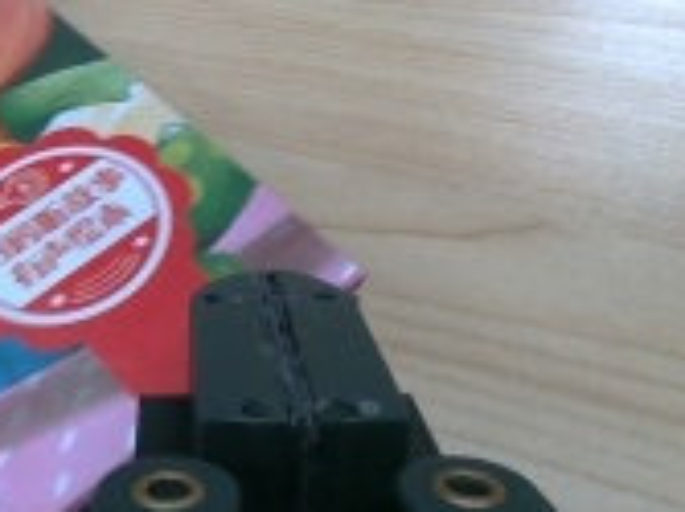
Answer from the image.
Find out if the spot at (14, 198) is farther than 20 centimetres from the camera No
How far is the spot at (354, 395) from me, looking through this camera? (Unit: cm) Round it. About 8 centimetres
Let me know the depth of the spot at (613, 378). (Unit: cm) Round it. About 14 centimetres
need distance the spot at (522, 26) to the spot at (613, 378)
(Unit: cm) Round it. About 8 centimetres
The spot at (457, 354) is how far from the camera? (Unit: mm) About 144 millimetres
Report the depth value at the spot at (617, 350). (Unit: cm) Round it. About 15 centimetres
